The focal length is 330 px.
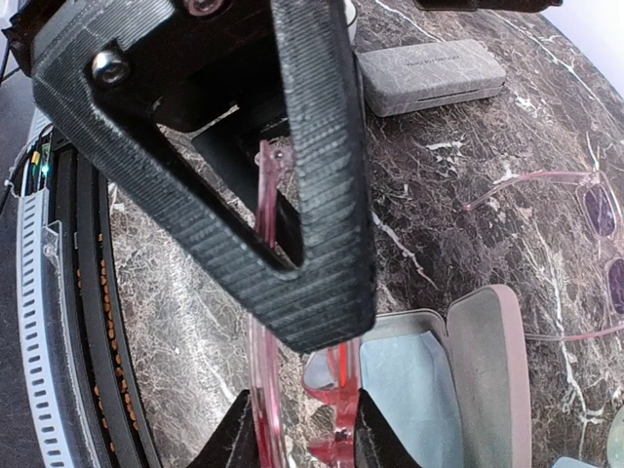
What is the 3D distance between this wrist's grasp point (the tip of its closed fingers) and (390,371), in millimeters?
141

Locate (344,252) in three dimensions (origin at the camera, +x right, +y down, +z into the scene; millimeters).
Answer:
(7, 3, 52)

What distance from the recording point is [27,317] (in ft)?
0.78

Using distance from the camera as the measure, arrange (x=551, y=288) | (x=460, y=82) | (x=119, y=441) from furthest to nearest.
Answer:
(x=460, y=82) > (x=551, y=288) > (x=119, y=441)

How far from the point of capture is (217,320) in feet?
0.78

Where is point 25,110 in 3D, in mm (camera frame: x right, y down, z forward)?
(-410, -184, 353)

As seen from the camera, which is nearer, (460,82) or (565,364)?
(565,364)

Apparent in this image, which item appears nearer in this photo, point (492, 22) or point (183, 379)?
point (183, 379)

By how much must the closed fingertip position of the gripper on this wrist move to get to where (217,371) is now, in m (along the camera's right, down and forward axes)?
(-0.062, 0.047, 0.130)

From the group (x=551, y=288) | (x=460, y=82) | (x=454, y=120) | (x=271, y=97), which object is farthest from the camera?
(x=454, y=120)

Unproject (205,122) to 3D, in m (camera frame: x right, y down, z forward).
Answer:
(-0.035, -0.041, 0.113)

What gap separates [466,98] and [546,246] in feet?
0.56

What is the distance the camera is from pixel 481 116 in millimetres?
301

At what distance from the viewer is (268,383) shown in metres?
0.08

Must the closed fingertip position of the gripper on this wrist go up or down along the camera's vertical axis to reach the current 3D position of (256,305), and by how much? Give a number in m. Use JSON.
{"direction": "up", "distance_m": 0.040}

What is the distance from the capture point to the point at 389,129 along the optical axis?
297 mm

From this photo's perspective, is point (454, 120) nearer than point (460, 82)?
No

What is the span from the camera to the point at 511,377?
0.14m

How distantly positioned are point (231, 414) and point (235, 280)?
43mm

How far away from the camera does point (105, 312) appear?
0.804ft

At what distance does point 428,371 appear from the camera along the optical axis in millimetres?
203

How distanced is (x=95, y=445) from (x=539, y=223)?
16.92 inches

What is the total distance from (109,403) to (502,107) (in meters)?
0.47

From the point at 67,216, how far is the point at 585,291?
0.50 metres

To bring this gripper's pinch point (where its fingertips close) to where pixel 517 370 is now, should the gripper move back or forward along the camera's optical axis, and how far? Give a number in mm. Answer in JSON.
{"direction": "forward", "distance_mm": 43}

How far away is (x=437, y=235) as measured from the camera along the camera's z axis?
255 millimetres

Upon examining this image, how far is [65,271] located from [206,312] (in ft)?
0.49
